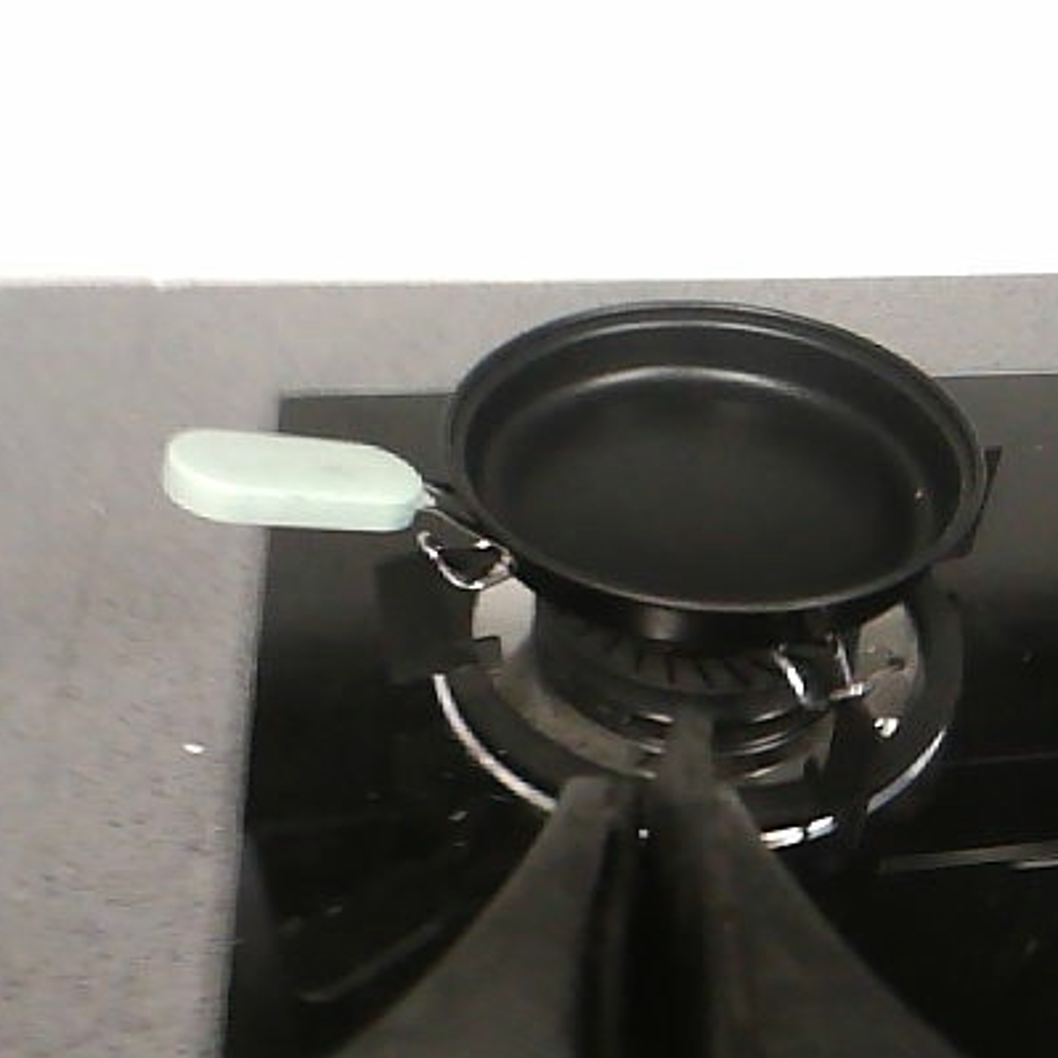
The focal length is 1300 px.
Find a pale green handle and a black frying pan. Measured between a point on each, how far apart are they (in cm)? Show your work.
Pale green handle: at (250, 478), depth ≈ 31.9 cm
Black frying pan: at (698, 475), depth ≈ 42.2 cm
Offset across the image ≈ 11.3 cm
Depth offset = 42.2 - 31.9 = 10.3 cm
Distance = sqrt(offset across the image^2 + depth offset^2) = sqrt(11.3^2 + 10.3^2) = 15.3 cm
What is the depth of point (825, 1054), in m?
0.074
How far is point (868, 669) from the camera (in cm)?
43.3
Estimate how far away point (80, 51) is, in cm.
54.5
